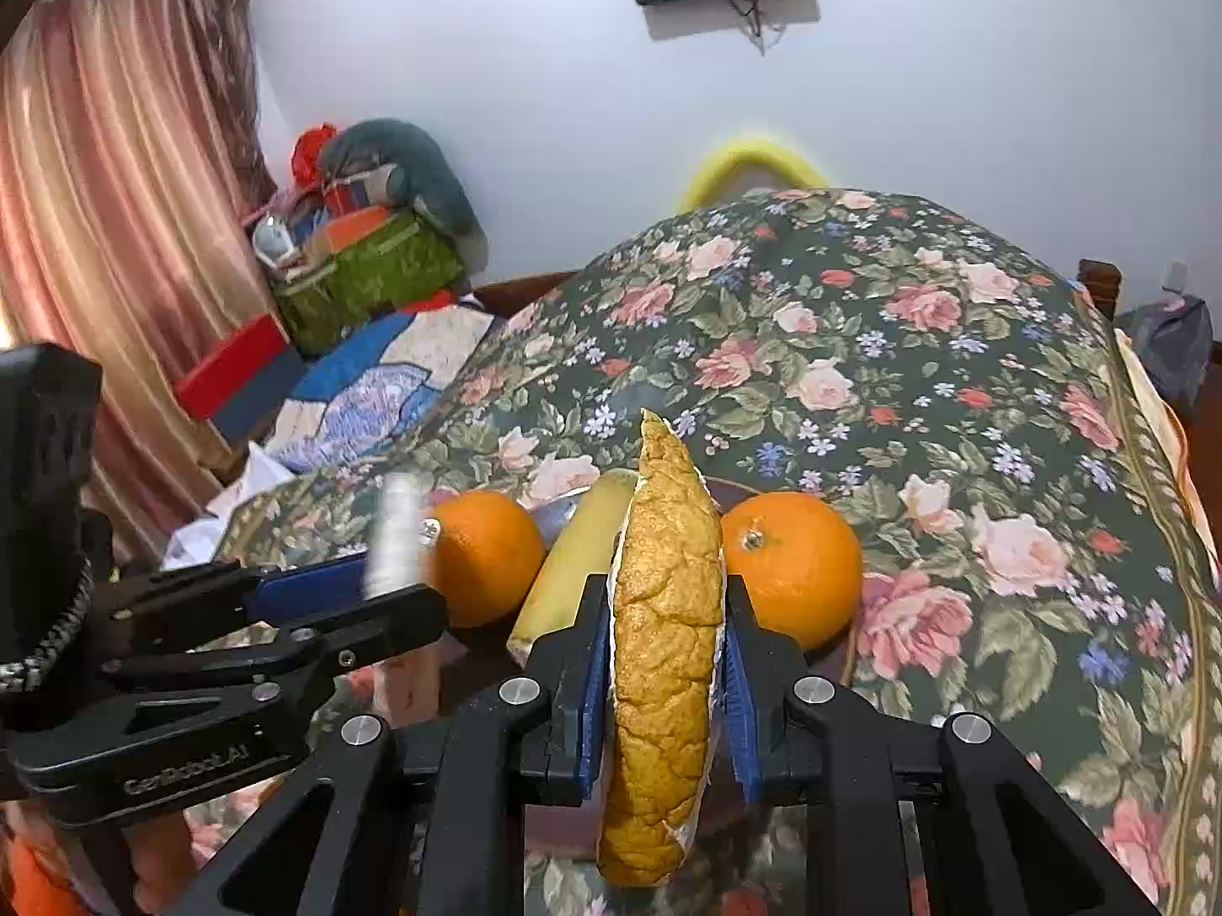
Could you tell me the width of the slice located at (671, 567)? Roughly is fine. 2 centimeters.
Of the flowered cloth located at (872, 354) and the slice located at (671, 567), which sits deeper in the scene? The flowered cloth.
